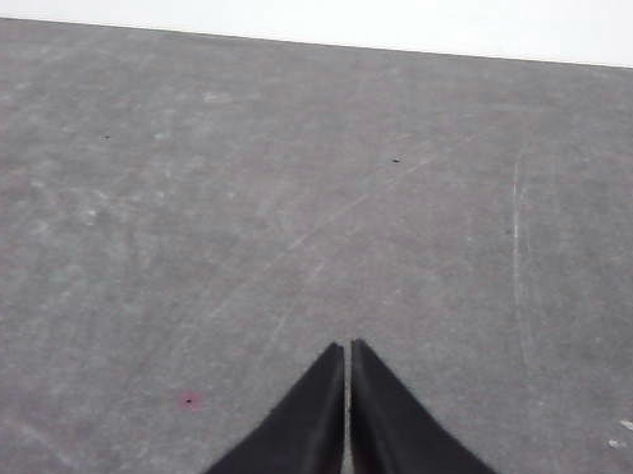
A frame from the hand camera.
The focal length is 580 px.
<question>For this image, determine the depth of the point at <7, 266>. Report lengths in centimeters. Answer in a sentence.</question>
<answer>The camera is 32.5 centimeters from the point at <7, 266>.</answer>
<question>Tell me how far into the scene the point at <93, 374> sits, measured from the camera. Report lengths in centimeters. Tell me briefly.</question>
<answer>26.5 centimeters or so.</answer>
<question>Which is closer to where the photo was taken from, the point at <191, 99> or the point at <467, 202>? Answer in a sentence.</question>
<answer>The point at <467, 202> is closer.</answer>
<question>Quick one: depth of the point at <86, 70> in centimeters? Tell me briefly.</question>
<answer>Roughly 57.3 centimeters from the viewpoint.</answer>
